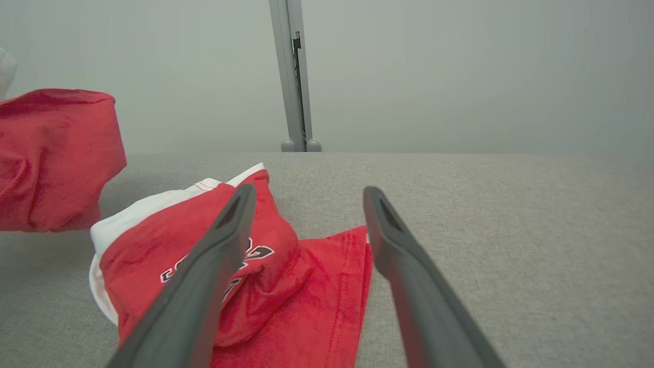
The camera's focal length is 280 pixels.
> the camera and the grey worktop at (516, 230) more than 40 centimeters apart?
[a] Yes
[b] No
b
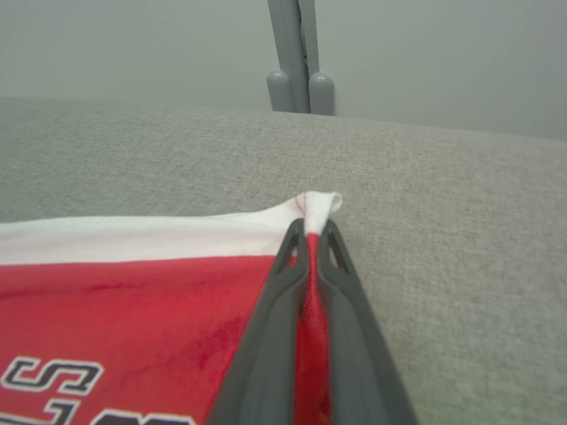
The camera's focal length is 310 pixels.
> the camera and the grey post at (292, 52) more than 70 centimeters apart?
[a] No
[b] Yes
a
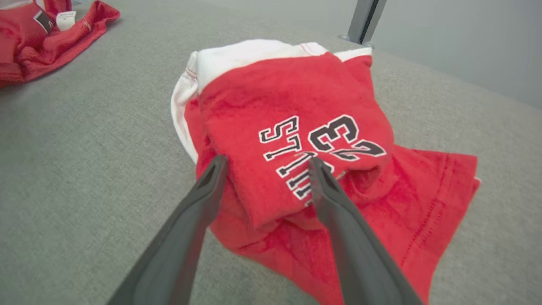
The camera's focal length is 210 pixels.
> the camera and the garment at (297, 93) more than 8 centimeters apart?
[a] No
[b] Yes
b
